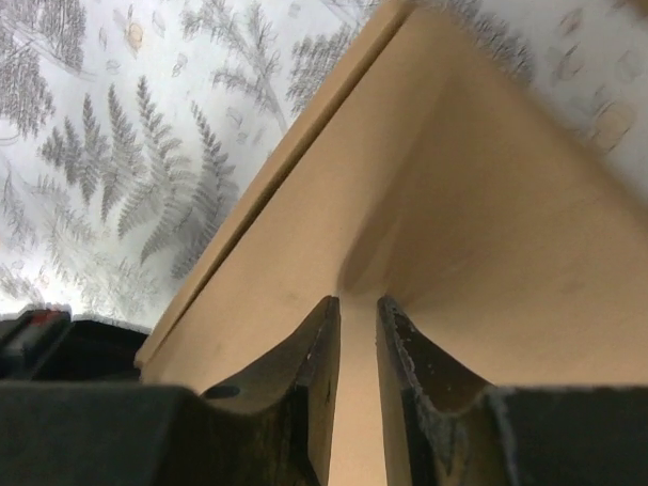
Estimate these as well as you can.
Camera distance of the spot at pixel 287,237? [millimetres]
Approx. 172 mm
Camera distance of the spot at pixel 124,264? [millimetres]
Approx. 276 mm
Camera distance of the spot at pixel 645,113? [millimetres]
Approx. 149 mm
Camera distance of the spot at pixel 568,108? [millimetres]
Approx. 157 mm
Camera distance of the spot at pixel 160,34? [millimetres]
Approx. 209 mm
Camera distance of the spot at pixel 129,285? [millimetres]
Approx. 281 mm
